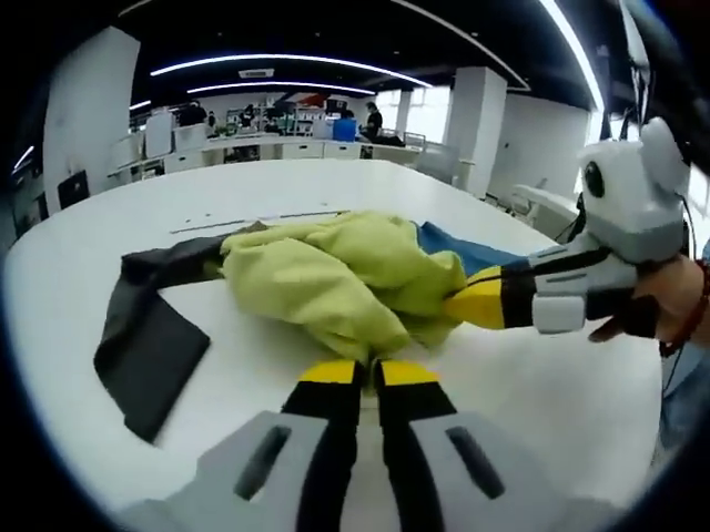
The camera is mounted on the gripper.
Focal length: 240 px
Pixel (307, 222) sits 12.7 inches from the camera.
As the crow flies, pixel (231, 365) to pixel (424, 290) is 5.4 inches.
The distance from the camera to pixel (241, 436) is 1.9 inches.
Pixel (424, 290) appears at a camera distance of 5.9 inches.
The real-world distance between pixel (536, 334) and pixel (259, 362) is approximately 9.5 inches.
